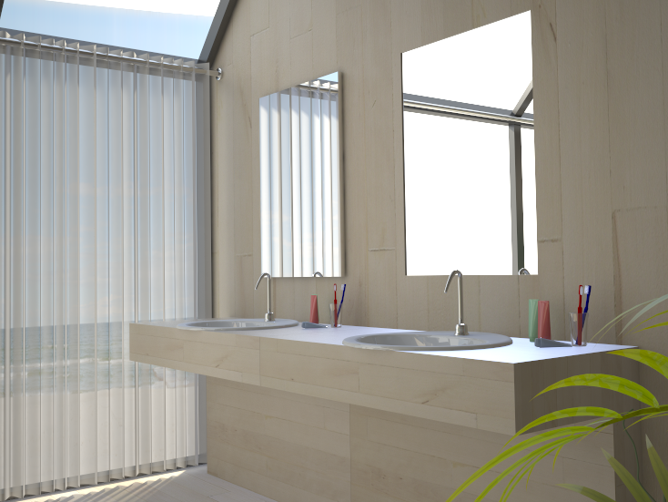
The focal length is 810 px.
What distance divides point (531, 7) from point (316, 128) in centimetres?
123

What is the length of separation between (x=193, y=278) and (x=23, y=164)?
0.98m

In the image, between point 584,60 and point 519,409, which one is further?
point 584,60

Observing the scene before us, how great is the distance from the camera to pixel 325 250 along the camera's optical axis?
3479 mm

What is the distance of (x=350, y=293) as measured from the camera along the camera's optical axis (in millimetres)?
3370

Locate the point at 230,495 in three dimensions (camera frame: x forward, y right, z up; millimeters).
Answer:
(3710, -465, -1103)

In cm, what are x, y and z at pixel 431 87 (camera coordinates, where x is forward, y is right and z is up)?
(297, 36, 61)

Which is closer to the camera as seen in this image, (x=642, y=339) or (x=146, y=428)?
(x=642, y=339)

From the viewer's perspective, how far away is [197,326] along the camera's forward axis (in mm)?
3654

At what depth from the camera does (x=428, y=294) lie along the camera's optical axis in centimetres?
298

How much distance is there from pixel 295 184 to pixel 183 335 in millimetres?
833

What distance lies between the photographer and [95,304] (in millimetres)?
3869

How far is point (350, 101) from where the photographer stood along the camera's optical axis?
11.1 feet

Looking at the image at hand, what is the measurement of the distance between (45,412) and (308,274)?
1.36m

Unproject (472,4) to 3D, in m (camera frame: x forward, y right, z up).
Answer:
(2.79, 0.49, 0.87)

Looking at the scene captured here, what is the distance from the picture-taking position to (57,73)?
384 centimetres

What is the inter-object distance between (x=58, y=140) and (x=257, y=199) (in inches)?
37.5

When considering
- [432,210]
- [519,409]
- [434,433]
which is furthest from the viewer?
[432,210]

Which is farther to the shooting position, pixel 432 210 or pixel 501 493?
pixel 432 210

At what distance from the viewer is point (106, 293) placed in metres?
3.91

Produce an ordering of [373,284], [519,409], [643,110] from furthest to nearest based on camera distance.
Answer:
[373,284], [643,110], [519,409]

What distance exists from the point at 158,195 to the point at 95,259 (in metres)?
0.46

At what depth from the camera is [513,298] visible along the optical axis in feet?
8.67
